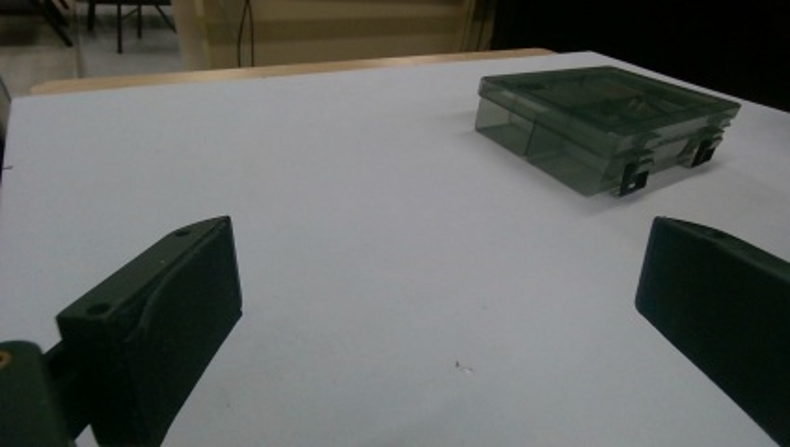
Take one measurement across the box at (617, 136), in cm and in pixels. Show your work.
True size ~ 21.2 cm
Endpoints: (480, 96), (706, 162)
Apparent size = sqrt((706 - 480)**2 + (162 - 96)**2) = 235 px
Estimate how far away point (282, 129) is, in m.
0.33
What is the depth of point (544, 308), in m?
0.20
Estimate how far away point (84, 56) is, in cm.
245.1
